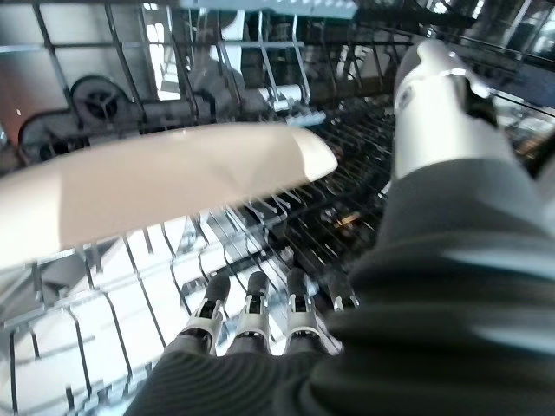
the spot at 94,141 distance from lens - 18.6 centimeters
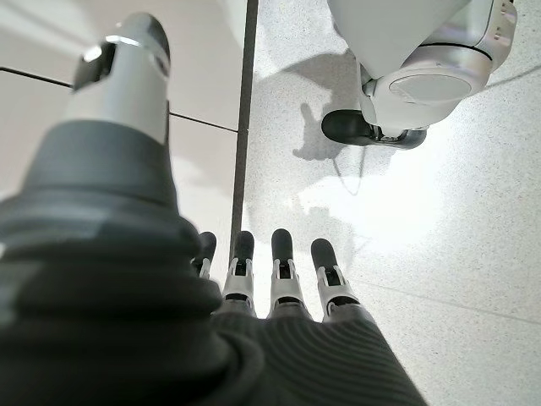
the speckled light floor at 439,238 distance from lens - 53.3 centimeters
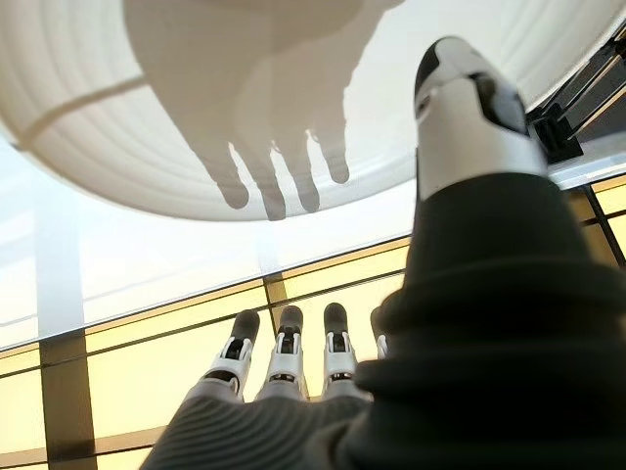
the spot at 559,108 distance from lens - 39.0 centimeters
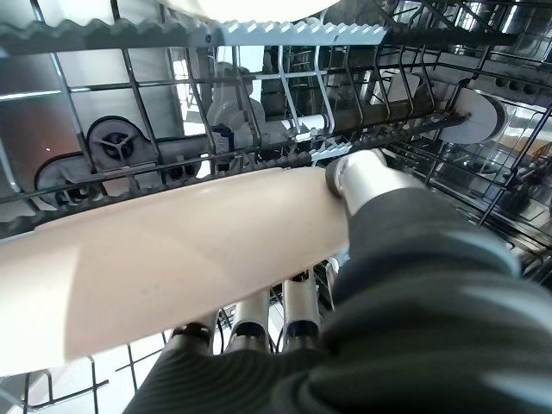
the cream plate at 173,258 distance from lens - 8.8 centimeters
